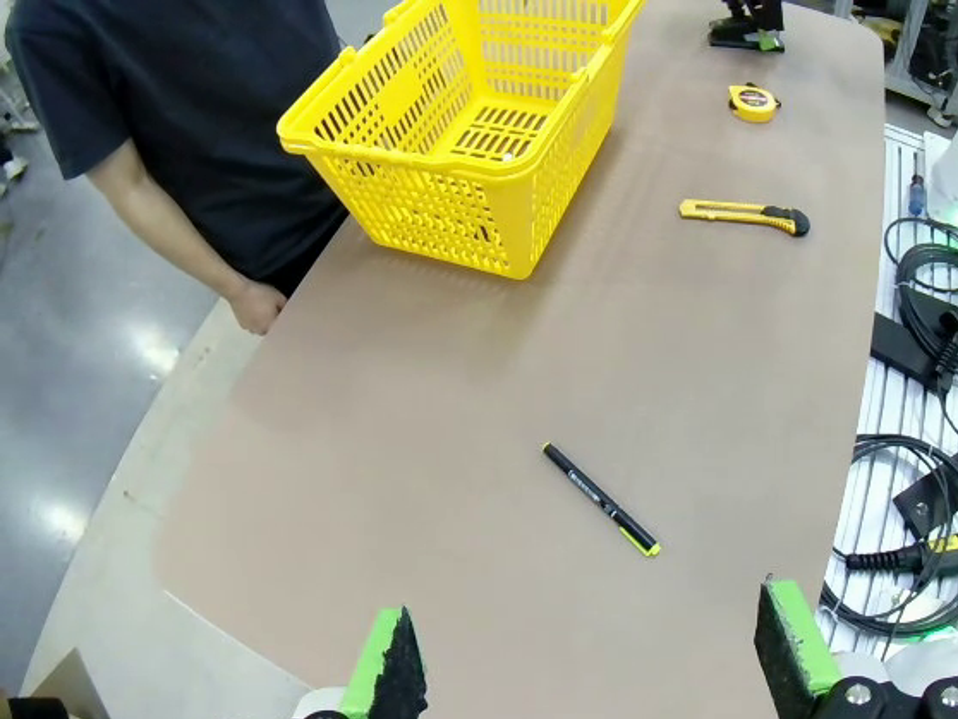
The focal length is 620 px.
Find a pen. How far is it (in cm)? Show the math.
Location: (601, 498)
Edge pixels: (545, 444), (656, 554)
Size in the image = √((656 − 545)² + (554 − 444)²) = 156 px
True size ≈ 13.3 cm
Depth = focal length × true size ÷ size in the image = 620 × 13.3 ÷ 156 = 52.9 cm
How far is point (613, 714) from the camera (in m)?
0.443
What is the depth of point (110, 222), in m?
2.139
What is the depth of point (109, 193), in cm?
59.7
